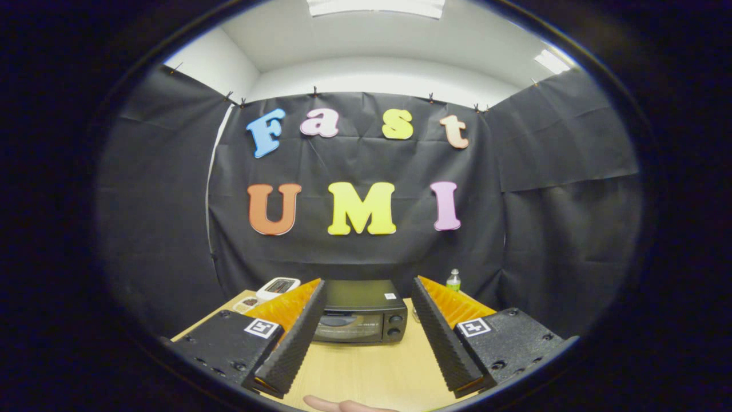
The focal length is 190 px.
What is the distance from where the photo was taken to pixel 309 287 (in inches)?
5.18

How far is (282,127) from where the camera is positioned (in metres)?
0.972

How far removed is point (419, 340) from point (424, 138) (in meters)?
1.160

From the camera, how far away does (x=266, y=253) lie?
832mm

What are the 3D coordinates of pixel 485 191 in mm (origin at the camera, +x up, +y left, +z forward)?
(149, -673, 945)

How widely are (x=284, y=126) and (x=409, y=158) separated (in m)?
0.809

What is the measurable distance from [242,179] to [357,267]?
0.860 metres

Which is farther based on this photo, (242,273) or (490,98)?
(490,98)

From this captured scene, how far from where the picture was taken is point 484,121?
3.313 feet

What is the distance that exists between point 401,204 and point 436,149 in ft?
1.483

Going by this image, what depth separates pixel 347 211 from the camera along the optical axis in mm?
922

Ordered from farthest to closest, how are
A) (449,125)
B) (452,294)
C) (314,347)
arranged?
1. (449,125)
2. (314,347)
3. (452,294)

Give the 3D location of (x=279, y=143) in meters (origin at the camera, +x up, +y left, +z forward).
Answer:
(0.475, 0.535, 0.952)

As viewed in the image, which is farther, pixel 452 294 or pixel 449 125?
pixel 449 125

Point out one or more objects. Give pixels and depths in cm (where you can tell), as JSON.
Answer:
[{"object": "plastic bottle", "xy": [453, 280], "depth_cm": 61.7}, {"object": "light wooden tabletop", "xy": [366, 366]}, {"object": "toaster oven", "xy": [360, 313], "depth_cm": 39.4}]

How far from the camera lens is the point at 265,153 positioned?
93.2cm

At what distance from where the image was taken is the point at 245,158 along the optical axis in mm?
920

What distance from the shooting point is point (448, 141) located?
3.345 feet
